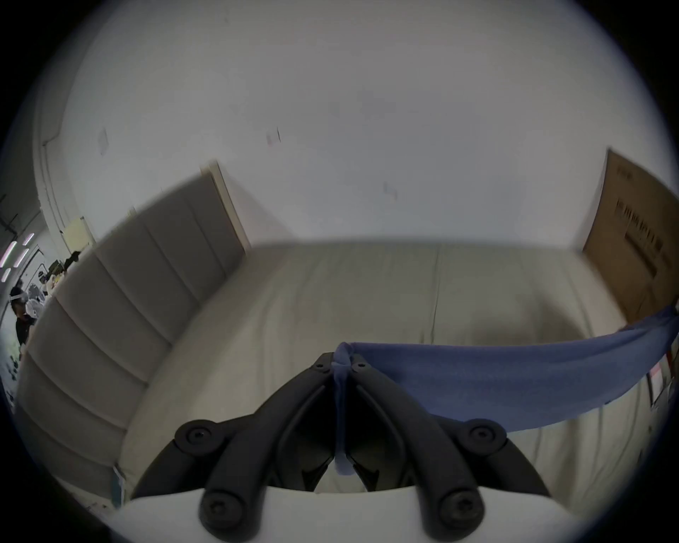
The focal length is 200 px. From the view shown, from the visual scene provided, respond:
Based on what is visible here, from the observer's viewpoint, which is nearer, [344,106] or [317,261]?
[344,106]

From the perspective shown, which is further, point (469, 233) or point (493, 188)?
point (469, 233)

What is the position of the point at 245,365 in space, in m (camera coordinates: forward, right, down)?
(0.362, -0.197, 0.195)

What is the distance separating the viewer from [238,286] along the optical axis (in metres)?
0.590

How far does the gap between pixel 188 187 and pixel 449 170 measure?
78.9 centimetres

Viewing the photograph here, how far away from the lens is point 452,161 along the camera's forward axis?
44.7cm

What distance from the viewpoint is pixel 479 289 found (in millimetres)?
418

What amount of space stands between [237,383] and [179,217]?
48.9cm

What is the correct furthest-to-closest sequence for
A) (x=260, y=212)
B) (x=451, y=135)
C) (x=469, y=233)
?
(x=260, y=212) > (x=469, y=233) > (x=451, y=135)

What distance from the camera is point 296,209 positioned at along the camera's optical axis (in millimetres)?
662

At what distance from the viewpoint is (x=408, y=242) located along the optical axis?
2.035 ft

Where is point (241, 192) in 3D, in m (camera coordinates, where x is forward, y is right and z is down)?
(0.655, -0.366, -0.298)

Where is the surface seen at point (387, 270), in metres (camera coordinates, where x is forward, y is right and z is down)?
(0.529, 0.127, -0.005)

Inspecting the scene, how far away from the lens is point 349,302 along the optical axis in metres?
0.462

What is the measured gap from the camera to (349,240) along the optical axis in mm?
685

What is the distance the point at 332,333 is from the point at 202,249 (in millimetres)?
500

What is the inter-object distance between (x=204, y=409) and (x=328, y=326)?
0.326 metres

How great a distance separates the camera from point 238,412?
0.923 ft

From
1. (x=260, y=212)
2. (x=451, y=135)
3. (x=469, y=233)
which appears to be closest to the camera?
(x=451, y=135)

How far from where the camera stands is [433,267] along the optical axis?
50.9cm

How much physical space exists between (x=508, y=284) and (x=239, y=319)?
71.1 cm

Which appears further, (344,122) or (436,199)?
(436,199)

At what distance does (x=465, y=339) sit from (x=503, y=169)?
0.496 metres
